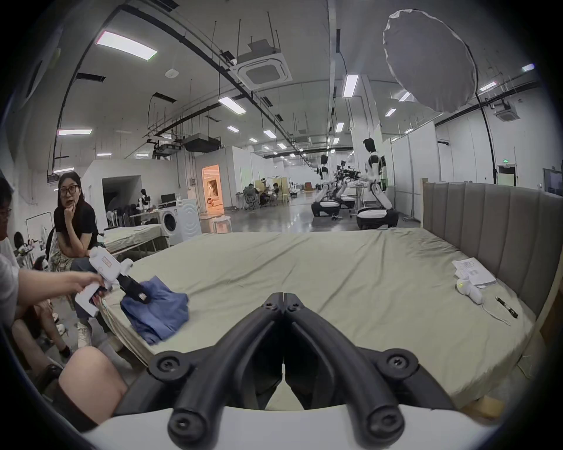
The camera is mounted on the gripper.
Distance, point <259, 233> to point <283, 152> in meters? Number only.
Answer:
8.12
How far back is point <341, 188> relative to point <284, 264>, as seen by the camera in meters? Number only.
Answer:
4.33
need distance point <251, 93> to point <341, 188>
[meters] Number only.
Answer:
4.14
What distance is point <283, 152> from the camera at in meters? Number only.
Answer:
8.42
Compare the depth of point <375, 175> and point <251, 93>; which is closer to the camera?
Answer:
point <375, 175>
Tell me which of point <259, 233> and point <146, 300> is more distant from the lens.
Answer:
point <259, 233>
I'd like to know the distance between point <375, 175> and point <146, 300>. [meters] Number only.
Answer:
2.87
